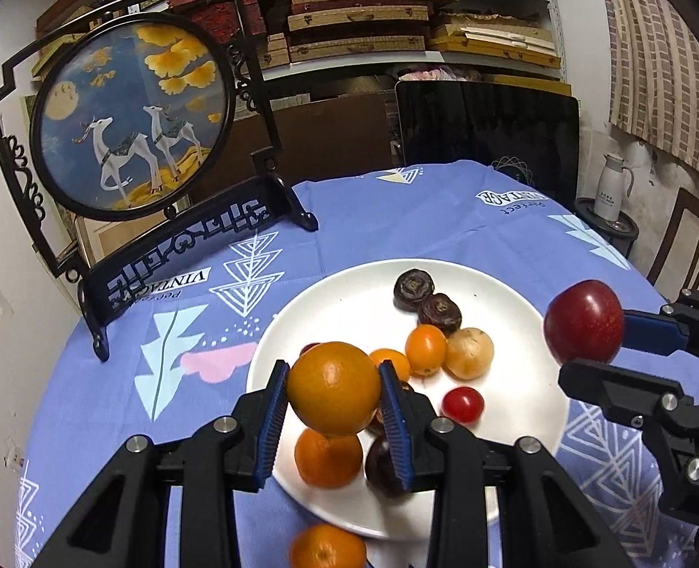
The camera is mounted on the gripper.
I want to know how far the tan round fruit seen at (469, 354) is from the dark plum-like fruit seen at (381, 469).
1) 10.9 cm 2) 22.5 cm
1
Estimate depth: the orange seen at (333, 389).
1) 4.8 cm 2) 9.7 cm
2
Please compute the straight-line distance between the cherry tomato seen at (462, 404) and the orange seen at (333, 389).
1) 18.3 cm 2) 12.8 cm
2
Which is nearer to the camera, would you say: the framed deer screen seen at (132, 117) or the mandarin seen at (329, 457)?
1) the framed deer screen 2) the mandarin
2
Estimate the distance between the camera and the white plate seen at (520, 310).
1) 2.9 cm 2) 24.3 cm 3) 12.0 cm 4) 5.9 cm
2
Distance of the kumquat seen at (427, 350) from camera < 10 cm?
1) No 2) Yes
1
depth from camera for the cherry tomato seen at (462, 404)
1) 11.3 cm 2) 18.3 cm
2
